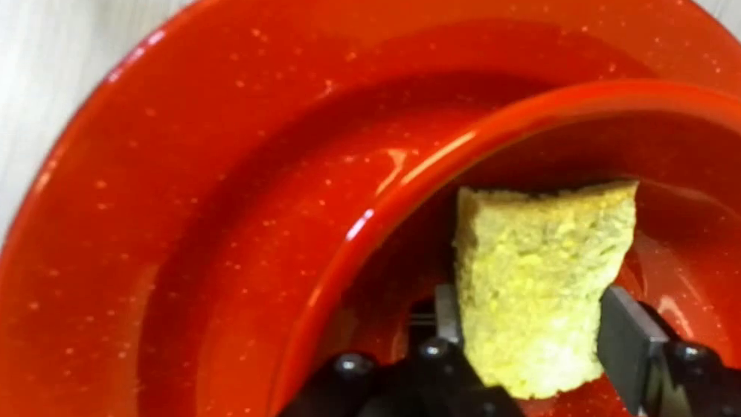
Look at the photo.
Q1. For the pale yellow sponge, is its width over 70mm? True or false?
A1. False.

